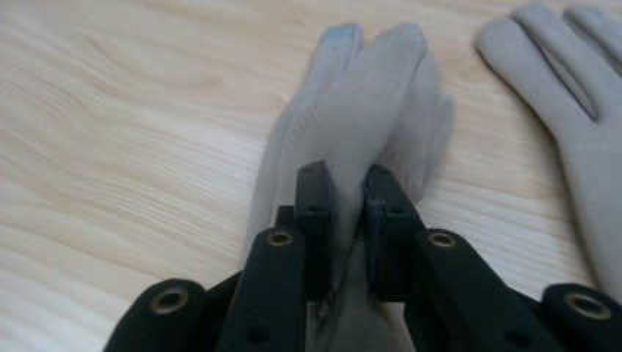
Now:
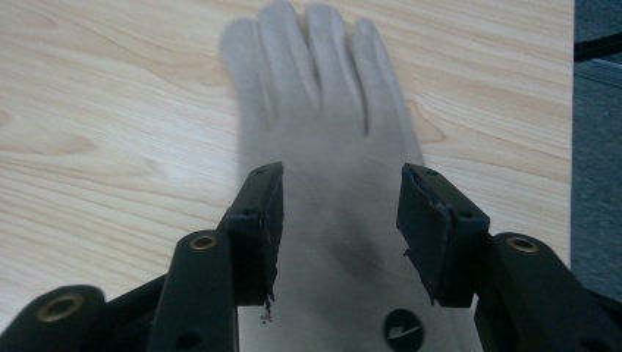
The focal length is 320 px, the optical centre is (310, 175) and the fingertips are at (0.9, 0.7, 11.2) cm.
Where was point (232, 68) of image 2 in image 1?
[507, 64]
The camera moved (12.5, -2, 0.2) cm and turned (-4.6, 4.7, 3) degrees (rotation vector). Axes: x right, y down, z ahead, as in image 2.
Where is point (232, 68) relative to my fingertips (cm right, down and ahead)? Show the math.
In image 1: (507, 64)
Lens distortion: small
Corrected for the turn = (507, 64) rotated by (4.6, -4.7, -3) degrees = (472, 31)
Disparity in x = 472 - 232 = 240 px
Pixels from centre = 472 - 310 = 162 px
Depth = (focal length · move right - pixels from centre · move ahead) / disparity = (320 · 12.5 - 162 · 0.2) / 240 = (4000 - 32.4) / 240 = 3967.6 / 240 = 16.5 cm
Right of the camera = (x - centre x) · depth / focal length = (232 - 310) · 16.5 / 320 = -4.0 cm
Down from the camera = (y - centre y) · depth / focal length = (68 - 175) · 16.5 / 320 = -5.5 cm
Offset = (right, down, depth) - fingertips = (-4.0, -5.5, 16.5) - (0.9, 0.7, 11.2) = (-4.9, -6.2, 5.3) cm
Between the fingers? no
